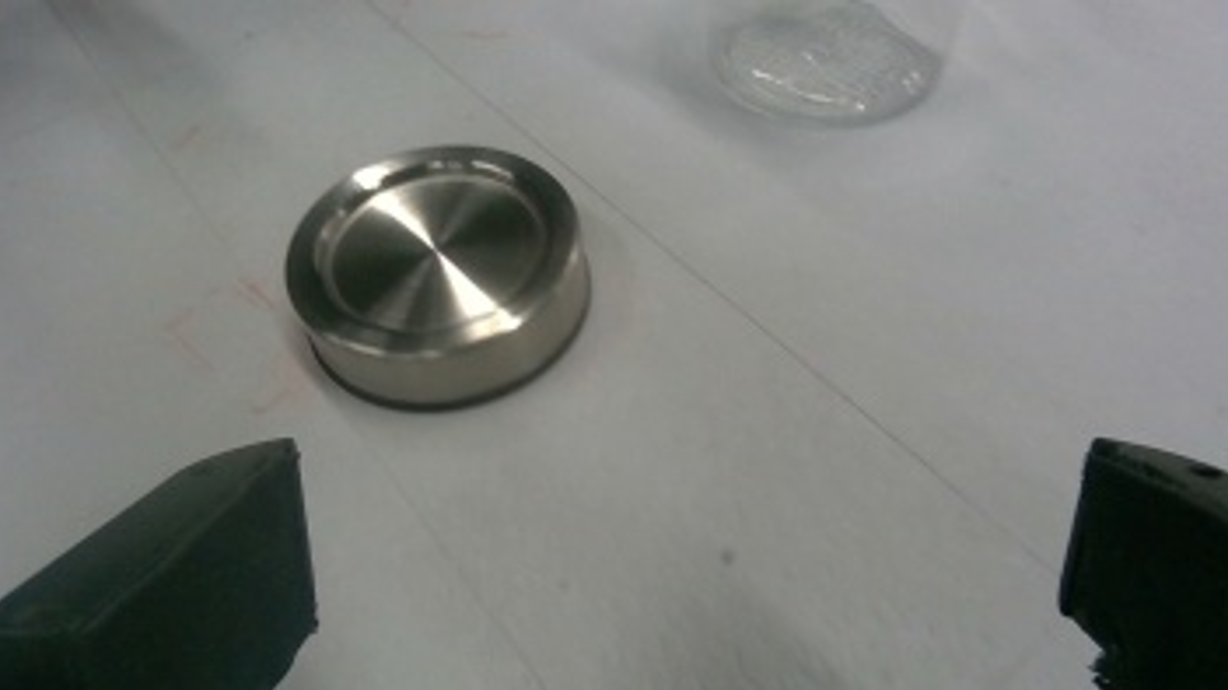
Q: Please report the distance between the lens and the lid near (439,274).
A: Roughly 18.0 centimetres from the viewpoint.
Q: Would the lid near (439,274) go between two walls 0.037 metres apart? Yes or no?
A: no
